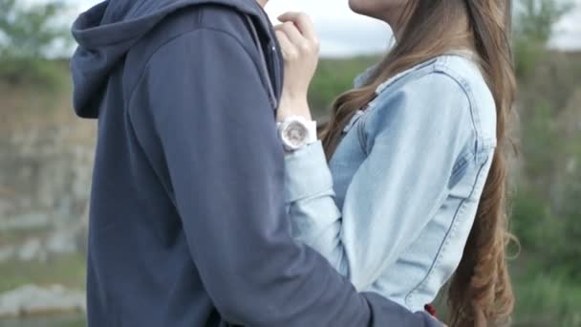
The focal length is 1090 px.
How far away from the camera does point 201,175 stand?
4.87 feet

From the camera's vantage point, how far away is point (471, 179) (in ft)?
5.92

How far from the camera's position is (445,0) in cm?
205

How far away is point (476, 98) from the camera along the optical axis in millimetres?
1803

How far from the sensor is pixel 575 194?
11.3m

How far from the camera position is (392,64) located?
207 cm

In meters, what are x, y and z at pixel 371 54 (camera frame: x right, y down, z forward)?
(0.97, -1.30, 13.03)

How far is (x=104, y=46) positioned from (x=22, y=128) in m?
10.8

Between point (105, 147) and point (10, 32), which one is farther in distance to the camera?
point (10, 32)

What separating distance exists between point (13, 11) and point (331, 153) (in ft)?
32.6

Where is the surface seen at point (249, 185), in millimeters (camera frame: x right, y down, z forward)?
(-56, 30, 1499)

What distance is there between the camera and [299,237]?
1.67m

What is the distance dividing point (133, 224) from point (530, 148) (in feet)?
37.7

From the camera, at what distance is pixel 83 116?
185 cm

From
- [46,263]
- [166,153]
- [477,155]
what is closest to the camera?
[166,153]

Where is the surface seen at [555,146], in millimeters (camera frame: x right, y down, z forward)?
(3044, -192, 12500)

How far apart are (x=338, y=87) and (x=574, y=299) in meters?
4.09

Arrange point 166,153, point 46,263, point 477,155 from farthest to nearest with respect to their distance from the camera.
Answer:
point 46,263 → point 477,155 → point 166,153

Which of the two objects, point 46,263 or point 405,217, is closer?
point 405,217

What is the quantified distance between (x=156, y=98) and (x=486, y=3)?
2.59ft

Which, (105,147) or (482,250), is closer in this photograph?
(105,147)

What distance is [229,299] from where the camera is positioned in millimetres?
1505

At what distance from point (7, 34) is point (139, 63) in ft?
34.9
